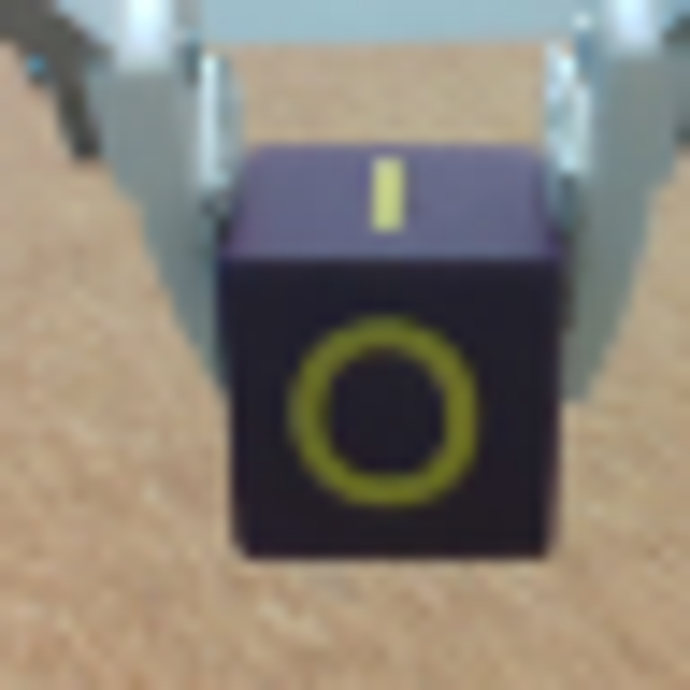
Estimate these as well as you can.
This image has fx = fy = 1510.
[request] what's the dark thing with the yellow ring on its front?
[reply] a purple block
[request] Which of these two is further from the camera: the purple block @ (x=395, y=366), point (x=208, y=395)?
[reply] My answer is point (x=208, y=395).
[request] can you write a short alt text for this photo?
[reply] a robot gripper holds a dark purple block with yellow markings over a tan surface.
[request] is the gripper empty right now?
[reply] no, it's holding something
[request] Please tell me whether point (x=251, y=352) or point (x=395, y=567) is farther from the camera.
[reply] That would be point (x=395, y=567).
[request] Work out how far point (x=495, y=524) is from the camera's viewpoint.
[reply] About 7.3 inches from the camera.
